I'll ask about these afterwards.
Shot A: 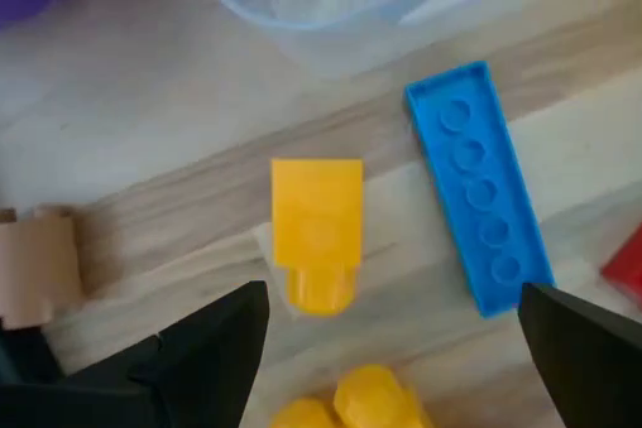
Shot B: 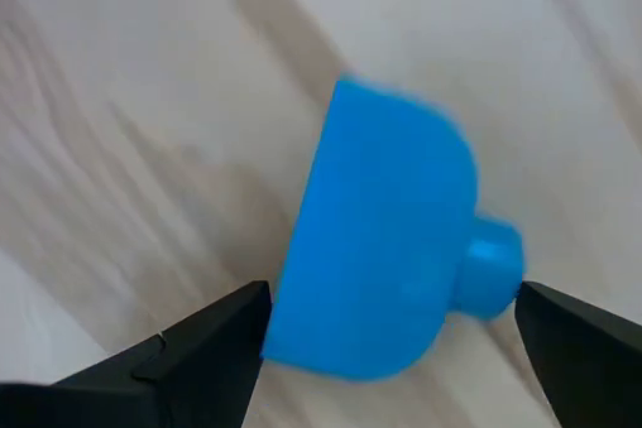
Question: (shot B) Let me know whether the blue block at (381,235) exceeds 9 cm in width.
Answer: No.

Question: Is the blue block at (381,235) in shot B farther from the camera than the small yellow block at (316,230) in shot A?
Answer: No.

